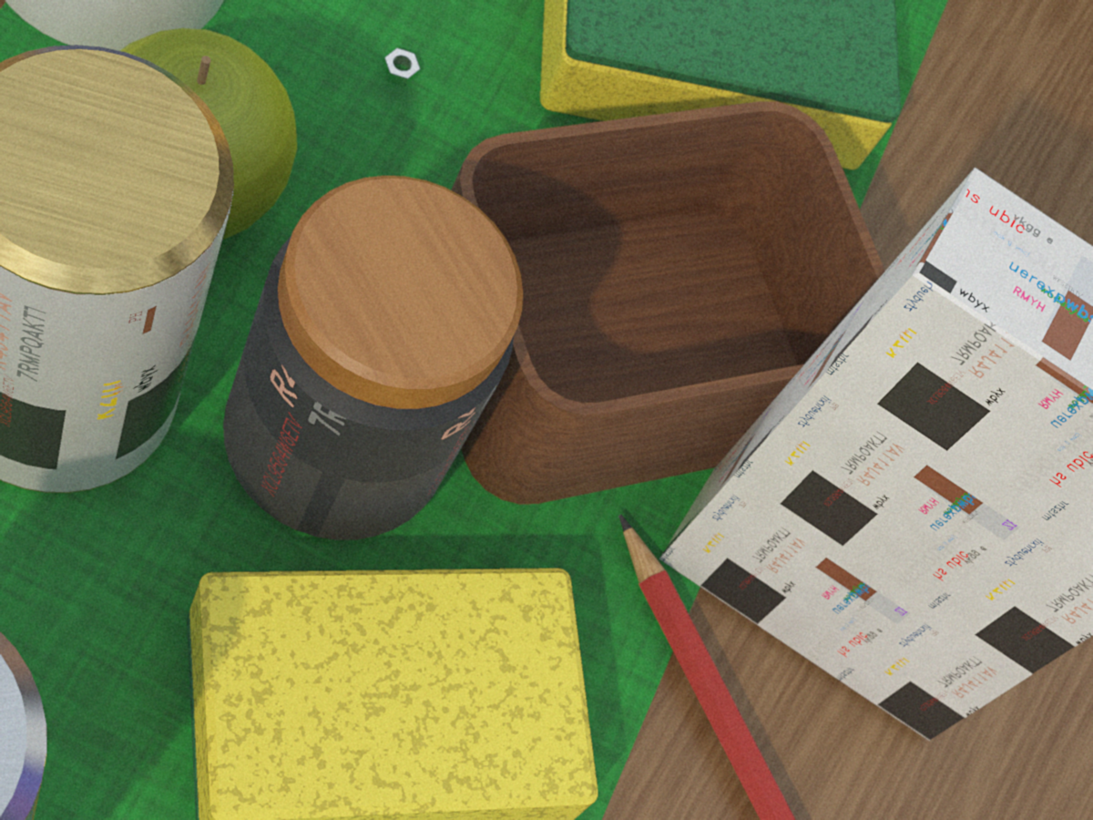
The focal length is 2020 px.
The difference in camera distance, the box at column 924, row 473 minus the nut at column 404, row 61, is -15 centimeters.
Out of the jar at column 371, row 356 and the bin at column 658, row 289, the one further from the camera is the bin.
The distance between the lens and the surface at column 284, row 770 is 50 centimeters.
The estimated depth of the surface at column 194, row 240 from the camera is 46 centimeters.
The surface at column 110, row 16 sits 60 centimeters from the camera.
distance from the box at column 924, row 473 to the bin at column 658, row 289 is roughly 16 centimeters
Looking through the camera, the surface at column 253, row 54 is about 57 centimeters away.
